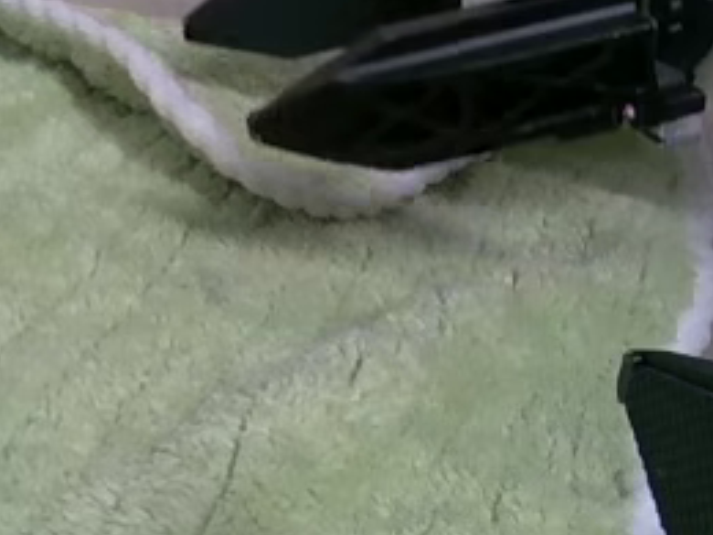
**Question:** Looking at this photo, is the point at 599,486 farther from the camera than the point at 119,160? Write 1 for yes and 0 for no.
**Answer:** 0

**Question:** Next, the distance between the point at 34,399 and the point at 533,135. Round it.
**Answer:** 11cm

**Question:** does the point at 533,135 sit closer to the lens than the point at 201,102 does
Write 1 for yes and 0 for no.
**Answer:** 1

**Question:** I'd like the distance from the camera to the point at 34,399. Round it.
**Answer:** 17cm

